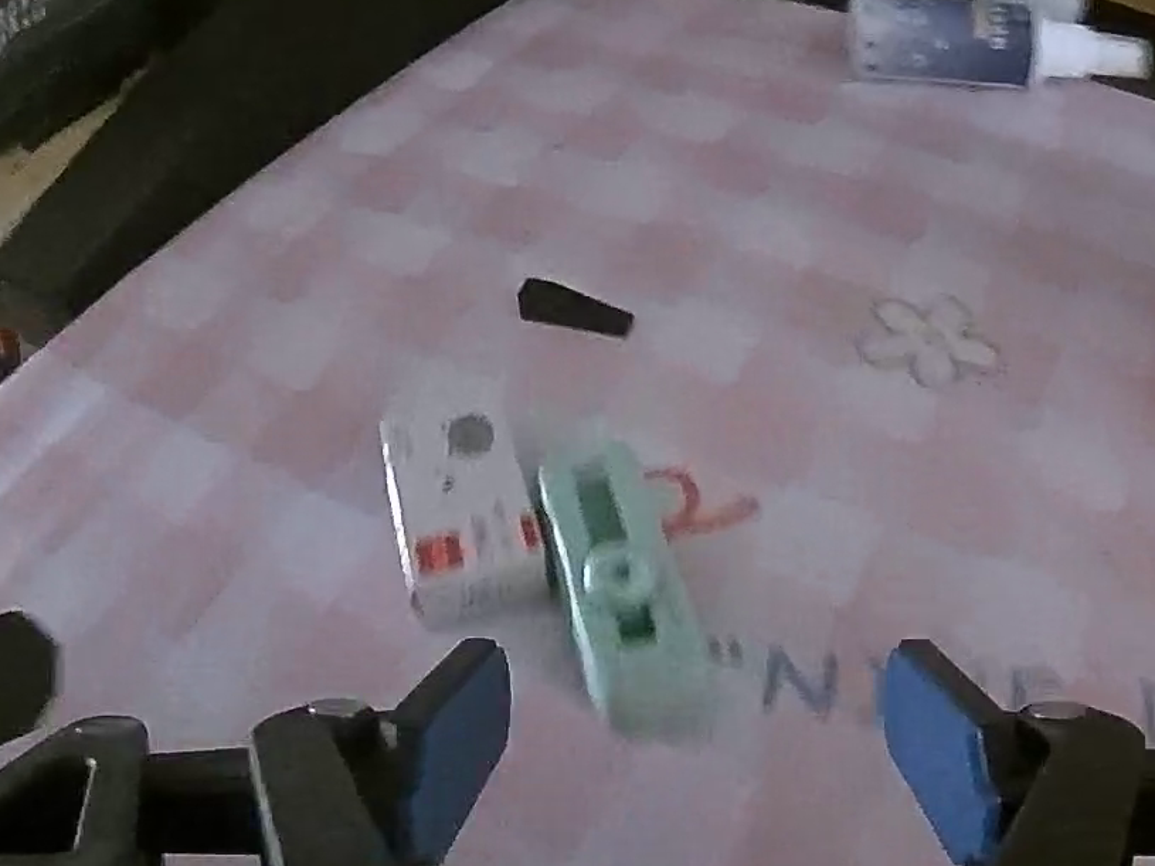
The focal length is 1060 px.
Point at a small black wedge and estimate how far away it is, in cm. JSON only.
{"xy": [573, 308], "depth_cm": 29.6}
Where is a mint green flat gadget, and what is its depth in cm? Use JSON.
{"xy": [634, 595], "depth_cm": 21.4}
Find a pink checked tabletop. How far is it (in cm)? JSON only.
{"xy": [1009, 546], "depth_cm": 24.1}
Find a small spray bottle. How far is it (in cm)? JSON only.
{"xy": [960, 47], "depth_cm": 37.0}
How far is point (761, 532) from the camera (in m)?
0.246
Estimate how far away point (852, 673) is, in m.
0.219
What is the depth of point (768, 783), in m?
0.203
